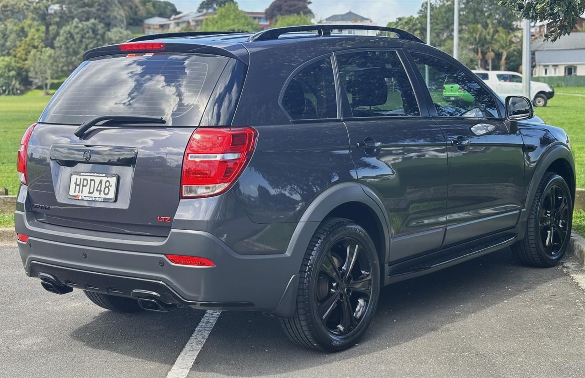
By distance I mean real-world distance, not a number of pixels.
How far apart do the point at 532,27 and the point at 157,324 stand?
28.9ft

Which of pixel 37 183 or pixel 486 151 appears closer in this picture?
pixel 37 183

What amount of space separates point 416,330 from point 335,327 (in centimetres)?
63

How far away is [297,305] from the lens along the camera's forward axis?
4555 millimetres

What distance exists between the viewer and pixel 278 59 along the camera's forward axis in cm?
466

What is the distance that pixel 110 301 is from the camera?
18.5 ft

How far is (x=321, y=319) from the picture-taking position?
469 cm

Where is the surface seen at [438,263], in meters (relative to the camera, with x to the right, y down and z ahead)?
(1.02, 0.52, 5.63)

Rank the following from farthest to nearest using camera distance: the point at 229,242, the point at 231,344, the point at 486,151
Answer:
1. the point at 486,151
2. the point at 231,344
3. the point at 229,242

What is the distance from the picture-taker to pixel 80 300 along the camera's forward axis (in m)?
6.12

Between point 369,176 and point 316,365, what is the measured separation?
1171 millimetres

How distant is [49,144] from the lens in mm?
4699

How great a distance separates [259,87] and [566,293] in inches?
121

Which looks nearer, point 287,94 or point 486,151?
point 287,94

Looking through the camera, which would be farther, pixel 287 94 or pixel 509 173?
pixel 509 173

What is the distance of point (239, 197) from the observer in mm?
4211

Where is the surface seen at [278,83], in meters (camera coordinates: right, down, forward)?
(-0.08, -0.59, 4.57)

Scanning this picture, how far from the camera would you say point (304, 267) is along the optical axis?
14.9 ft

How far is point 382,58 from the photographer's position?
5.41m

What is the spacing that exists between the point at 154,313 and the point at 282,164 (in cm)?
193

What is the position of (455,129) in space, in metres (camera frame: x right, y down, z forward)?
(1.15, -0.42, 5.70)

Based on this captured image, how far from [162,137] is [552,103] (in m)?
41.0

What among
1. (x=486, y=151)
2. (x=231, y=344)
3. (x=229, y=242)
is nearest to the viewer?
(x=229, y=242)
